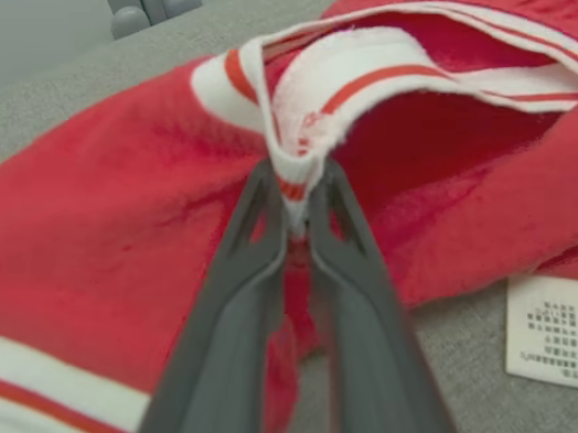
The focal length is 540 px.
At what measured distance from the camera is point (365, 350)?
0.233 feet

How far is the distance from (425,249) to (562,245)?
0.131ft

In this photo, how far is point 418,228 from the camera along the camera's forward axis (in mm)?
161

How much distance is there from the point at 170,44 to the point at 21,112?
0.285 ft

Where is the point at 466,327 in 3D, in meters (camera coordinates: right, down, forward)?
(0.052, 0.032, 0.163)

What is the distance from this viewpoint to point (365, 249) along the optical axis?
3.37 inches

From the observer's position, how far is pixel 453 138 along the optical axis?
165 mm

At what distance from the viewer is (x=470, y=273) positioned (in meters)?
0.16

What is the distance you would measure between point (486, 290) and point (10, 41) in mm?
541

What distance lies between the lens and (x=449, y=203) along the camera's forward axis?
162mm

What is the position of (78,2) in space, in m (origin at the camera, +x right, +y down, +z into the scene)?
(-0.223, -0.227, 0.540)

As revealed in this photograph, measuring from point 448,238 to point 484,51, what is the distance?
0.07 metres

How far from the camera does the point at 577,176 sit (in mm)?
155

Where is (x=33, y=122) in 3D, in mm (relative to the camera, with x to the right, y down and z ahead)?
(-124, -46, 254)

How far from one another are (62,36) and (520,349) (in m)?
0.56

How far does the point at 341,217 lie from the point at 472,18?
0.12m

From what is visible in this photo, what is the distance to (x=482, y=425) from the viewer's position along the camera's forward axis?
0.15 meters

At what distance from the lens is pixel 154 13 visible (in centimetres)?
59.6
